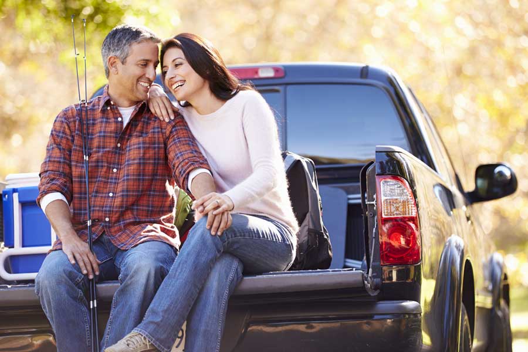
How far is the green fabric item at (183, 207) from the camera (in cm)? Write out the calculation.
Edges: (182, 189), (179, 230)
Actual size ≈ 21.3 cm
Apparent size = √((182 - 179)² + (230 - 189)²) = 41 px
Focal length ≈ 1520 px
Depth = focal length × actual size / apparent size = 1520 × 21.3 / 41 = 789.7 cm
